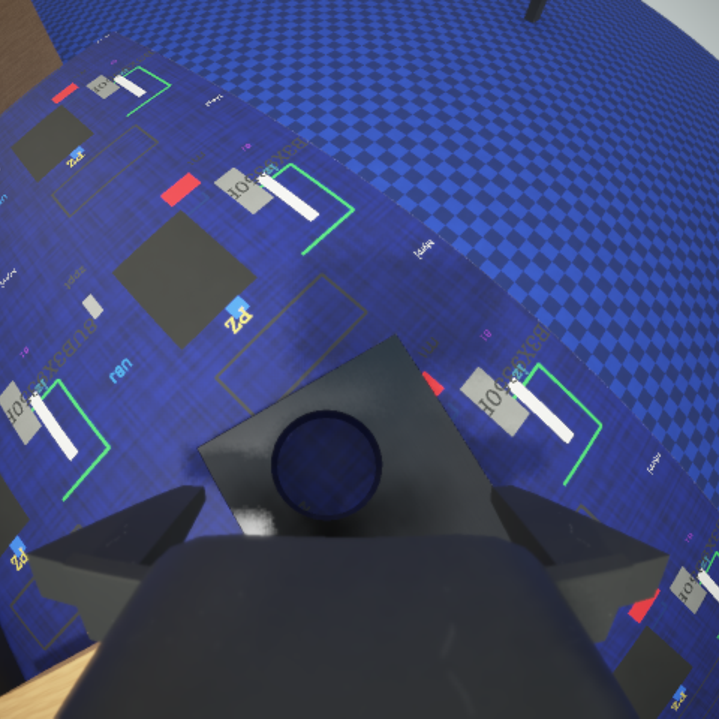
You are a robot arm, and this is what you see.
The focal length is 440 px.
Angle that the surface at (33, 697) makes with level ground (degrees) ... 0
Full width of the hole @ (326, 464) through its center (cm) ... 4.7
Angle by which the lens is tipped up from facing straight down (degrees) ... 16
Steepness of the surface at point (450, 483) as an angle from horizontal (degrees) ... 0
